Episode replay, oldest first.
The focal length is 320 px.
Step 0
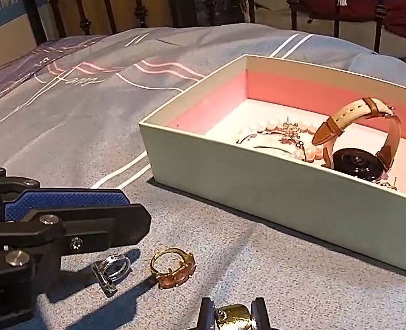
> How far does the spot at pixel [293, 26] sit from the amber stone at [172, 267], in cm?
79.2
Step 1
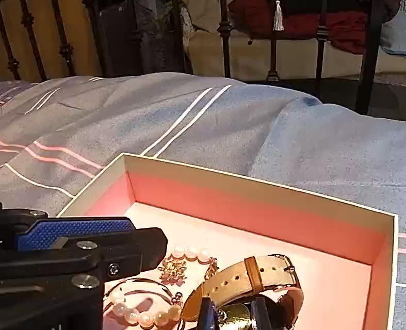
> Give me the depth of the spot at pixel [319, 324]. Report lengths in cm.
15.9
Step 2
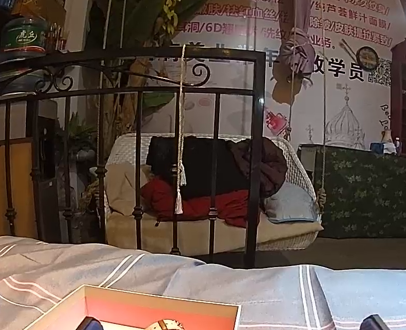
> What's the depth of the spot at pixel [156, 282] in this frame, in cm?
46.2
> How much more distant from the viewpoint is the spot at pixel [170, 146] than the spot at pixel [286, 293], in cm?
127.8
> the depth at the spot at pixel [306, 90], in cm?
267.4
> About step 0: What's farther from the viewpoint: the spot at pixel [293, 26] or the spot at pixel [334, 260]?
spot at pixel [293, 26]
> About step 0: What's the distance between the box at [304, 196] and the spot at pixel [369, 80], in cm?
14.7
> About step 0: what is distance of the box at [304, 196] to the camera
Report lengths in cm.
15.7
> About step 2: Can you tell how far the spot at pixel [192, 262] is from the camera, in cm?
56.9
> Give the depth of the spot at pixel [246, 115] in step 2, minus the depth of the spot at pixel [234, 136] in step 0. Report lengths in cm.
238.3
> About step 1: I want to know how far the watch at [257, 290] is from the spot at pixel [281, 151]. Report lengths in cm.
18.5
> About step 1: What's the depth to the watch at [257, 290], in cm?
12.7
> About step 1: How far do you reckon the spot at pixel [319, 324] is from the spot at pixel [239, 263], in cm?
7.2
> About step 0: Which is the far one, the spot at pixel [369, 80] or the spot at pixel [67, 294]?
spot at pixel [369, 80]
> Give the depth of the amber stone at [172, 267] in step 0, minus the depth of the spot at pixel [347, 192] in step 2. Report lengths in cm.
-212.3
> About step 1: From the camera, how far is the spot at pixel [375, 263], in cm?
17.9
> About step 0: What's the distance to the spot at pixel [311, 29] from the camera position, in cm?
115.0
